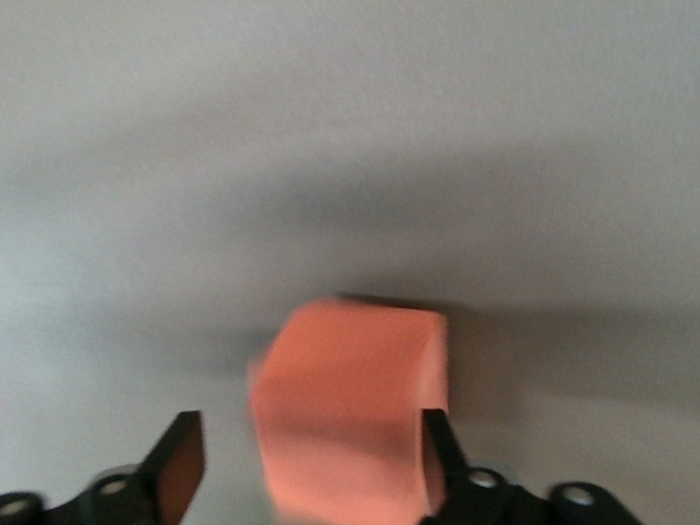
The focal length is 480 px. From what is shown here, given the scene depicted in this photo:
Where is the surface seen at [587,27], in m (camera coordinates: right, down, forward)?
(0.079, -0.078, 0.158)

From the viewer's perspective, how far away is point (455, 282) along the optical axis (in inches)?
8.08

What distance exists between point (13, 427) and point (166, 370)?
244mm

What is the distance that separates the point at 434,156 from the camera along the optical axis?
19.3cm

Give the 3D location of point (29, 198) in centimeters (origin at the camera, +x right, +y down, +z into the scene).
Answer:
(-21.8, -4.3, 32.0)

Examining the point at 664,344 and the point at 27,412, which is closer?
the point at 664,344

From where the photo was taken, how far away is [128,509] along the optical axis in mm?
101

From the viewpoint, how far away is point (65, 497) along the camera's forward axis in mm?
430

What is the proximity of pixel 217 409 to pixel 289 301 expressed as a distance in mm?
101

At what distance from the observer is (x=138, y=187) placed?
271 millimetres

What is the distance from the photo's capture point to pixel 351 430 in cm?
15.9

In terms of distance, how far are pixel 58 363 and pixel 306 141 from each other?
0.28m

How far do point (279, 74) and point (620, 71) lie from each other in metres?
0.13

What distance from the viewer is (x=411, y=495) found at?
15.7cm

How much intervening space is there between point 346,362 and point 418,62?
0.12 metres

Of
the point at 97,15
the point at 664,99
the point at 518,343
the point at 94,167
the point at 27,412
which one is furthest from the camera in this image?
the point at 27,412

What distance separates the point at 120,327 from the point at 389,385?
22.8 centimetres

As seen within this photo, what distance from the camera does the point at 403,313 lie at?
0.19 metres

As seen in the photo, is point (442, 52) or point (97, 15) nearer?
point (442, 52)

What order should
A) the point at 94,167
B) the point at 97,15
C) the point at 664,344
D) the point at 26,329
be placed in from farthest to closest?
the point at 26,329
the point at 94,167
the point at 97,15
the point at 664,344

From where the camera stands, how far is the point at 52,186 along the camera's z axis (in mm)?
305

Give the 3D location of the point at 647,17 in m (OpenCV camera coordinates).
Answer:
(0.094, -0.078, 0.150)

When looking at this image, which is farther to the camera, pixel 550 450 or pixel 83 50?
pixel 83 50
